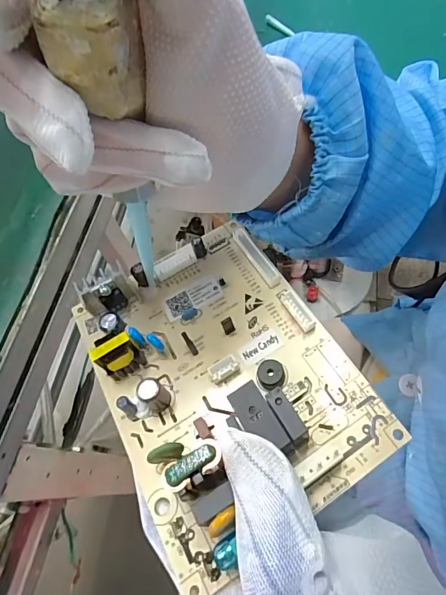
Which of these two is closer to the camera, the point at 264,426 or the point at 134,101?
the point at 134,101

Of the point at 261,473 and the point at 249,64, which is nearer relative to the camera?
the point at 249,64

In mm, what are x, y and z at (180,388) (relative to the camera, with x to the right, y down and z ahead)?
(-18, 39, 187)

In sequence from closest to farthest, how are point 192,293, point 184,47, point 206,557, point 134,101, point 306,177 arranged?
point 184,47 → point 134,101 → point 206,557 → point 306,177 → point 192,293

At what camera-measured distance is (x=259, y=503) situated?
13.4cm

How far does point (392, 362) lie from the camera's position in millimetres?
407

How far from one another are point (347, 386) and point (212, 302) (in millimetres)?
76

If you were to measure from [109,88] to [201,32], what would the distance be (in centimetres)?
3.0

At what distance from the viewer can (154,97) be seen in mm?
124

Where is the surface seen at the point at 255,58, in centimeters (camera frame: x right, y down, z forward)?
(1.0, -7.5, 11.9)

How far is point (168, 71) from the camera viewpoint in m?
0.114

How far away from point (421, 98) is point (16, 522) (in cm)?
46.6

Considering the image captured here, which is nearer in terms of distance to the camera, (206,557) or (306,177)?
(206,557)

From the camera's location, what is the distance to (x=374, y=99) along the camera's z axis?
0.168 m

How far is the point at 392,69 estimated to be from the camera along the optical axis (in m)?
0.895

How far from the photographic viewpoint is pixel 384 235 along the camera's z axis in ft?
0.724

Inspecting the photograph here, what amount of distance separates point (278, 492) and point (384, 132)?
0.154 meters

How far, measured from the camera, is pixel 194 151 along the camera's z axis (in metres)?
0.124

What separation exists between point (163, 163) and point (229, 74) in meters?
0.034

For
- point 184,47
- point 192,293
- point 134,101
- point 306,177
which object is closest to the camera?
point 184,47

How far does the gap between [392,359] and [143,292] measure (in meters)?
0.301

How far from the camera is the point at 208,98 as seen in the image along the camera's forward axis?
120mm

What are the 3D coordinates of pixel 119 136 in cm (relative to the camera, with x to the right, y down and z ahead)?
(-3.2, -5.1, 12.5)
